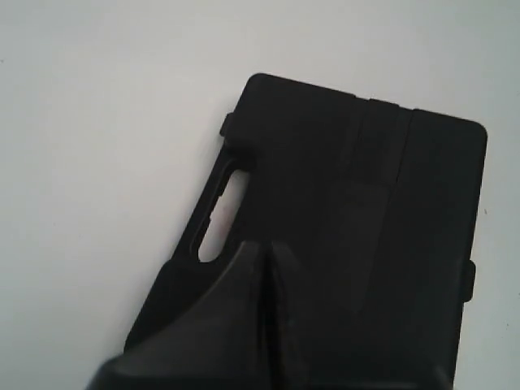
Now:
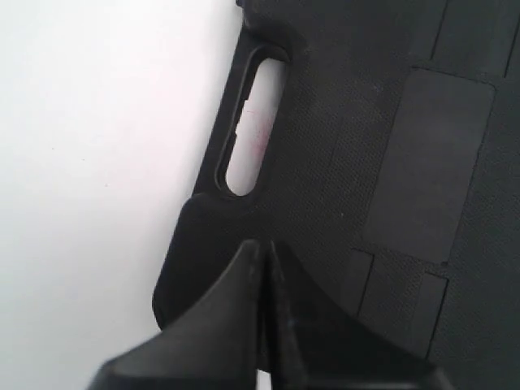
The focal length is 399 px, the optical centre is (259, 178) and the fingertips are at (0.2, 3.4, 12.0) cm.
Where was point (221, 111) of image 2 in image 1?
[200, 198]
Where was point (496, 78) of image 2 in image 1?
[390, 183]
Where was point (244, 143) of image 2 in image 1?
[214, 228]
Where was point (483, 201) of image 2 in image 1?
[385, 268]
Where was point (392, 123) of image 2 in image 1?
[321, 210]
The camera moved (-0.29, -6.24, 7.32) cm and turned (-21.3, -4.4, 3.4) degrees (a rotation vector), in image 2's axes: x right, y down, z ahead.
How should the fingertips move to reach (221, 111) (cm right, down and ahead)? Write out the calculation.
Same point in image 1: (200, 198)
Lens distortion: small
With the camera's turn undone = (200, 198) rotated by (21.3, 4.4, -3.4) degrees = (226, 48)
Disparity in y = 48 - 111 = -63 px
Pixels from centre = 48 - 178 = -130 px
Depth = (focal length × move down - pixels from centre × move ahead) / disparity = (399 × (-6.24) - (-130) × 7.32) / (-63) = (-2489.76 - (-951.6)) / (-63) = -1538.16 / (-63) = 24.4 cm
Right of the camera = (x - centre x) × depth / focal length = (221 - 259) × 24.4 / 399 = -2.3 cm
Down from the camera = (y - centre y) × depth / focal length = (111 - 178) × 24.4 / 399 = -4.1 cm
Offset = (right, down, depth) - fingertips = (-2.3, -4.1, 24.4) - (0.2, 3.4, 12.0) = (-2.5, -7.5, 12.4) cm
Between the fingers? no
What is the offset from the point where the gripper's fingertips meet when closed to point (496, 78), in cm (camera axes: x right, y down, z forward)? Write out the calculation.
Same point in image 1: (390, 183)
Lens distortion: small
With the camera's turn undone = (390, 183) rotated by (21.3, 4.4, -3.4) degrees = (432, 16)
Disparity in x = 432 - 496 = -64 px
Pixels from centre = 432 - 259 = 173 px
Depth = (focal length × move right - pixels from centre × move ahead) / disparity = (399 × (-0.29) - 173 × 7.32) / (-64) = (-115.71 - 1266.36) / (-64) = -1382.07 / (-64) = 21.6 cm
Right of the camera ≈ 12.6 cm
Down from the camera ≈ -5.4 cm
Offset = (right, down, depth) - fingertips = (12.6, -5.4, 21.6) - (0.2, 3.4, 12.0) = (12.4, -8.8, 9.6) cm
Between the fingers? no
